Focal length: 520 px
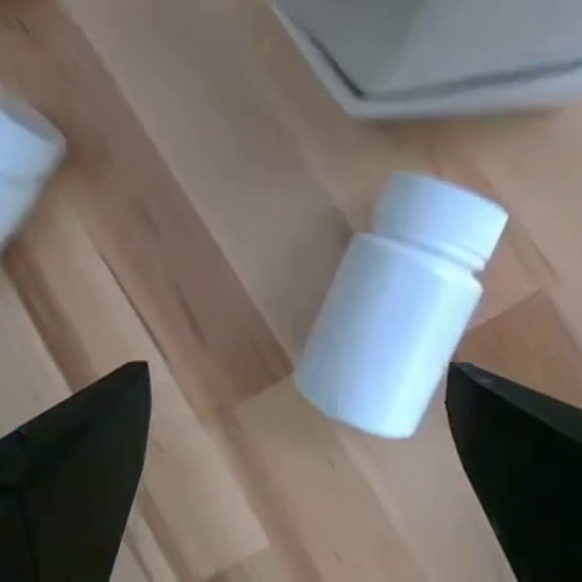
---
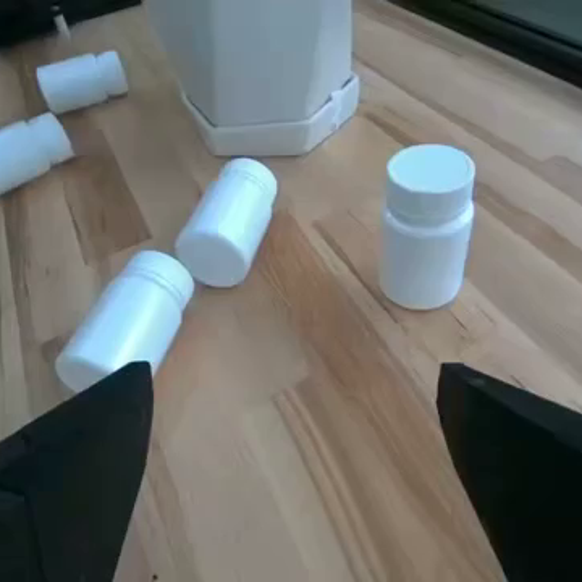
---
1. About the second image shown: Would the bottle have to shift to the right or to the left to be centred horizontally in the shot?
left
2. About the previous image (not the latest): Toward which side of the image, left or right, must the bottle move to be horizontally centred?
left
